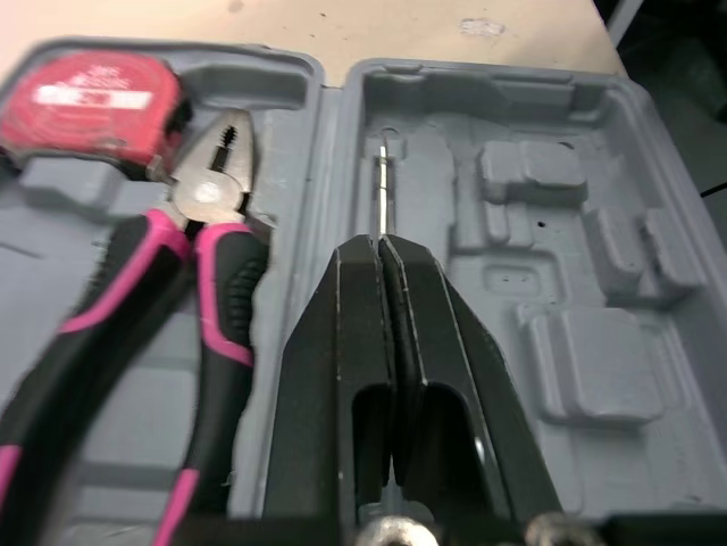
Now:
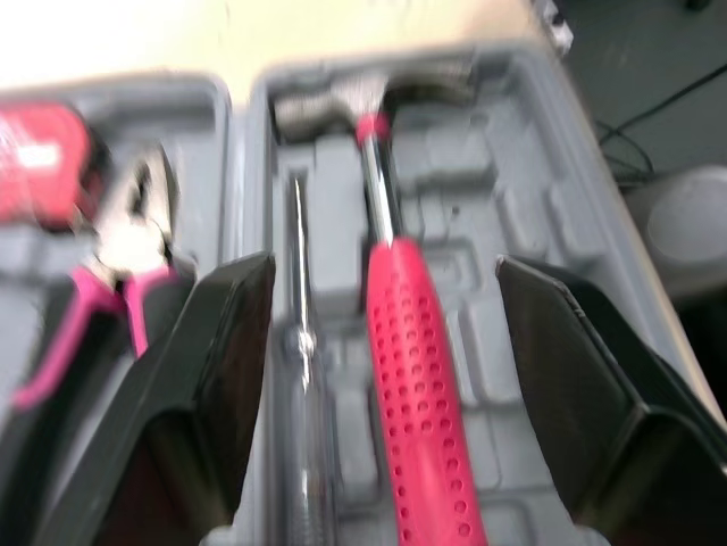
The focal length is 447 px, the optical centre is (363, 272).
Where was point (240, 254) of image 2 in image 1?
[322, 222]
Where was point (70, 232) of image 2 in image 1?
[151, 176]
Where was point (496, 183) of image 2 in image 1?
[585, 204]
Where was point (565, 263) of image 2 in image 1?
[659, 289]
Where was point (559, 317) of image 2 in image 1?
on the gripper
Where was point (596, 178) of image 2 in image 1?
[696, 210]
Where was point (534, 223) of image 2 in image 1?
[625, 247]
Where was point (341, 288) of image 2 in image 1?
hidden
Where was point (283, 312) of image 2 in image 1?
hidden
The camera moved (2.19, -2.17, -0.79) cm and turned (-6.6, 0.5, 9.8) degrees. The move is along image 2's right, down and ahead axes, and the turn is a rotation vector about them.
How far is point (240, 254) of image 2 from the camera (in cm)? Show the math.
Match in image 1: (322, 222)
Lens distortion: small
Without the rotation = (322, 222) rotated by (6.6, -0.5, -9.8) degrees = (305, 177)
Parallax in y = 177 - 254 = -77 px
Pixels from centre = 177 - 272 = -95 px
Depth = (focal length * move down - pixels from centre * move ahead) / parallax = (447 * (-2.17) - (-95) * (-0.79)) / (-77) = (-969.99 - 75.05) / (-77) = -1045.04 / (-77) = 13.6 cm
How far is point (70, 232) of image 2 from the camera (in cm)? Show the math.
Match in image 1: (151, 176)
Lens distortion: small
Without the rotation = (151, 176) rotated by (6.6, -0.5, -9.8) degrees = (122, 160)
Parallax in y = 160 - 232 = -72 px
Pixels from centre = 160 - 272 = -112 px
Depth = (focal length * move down - pixels from centre * move ahead) / parallax = (447 * (-2.17) - (-112) * (-0.79)) / (-72) = (-969.99 - 88.48) / (-72) = -1058.47 / (-72) = 14.7 cm
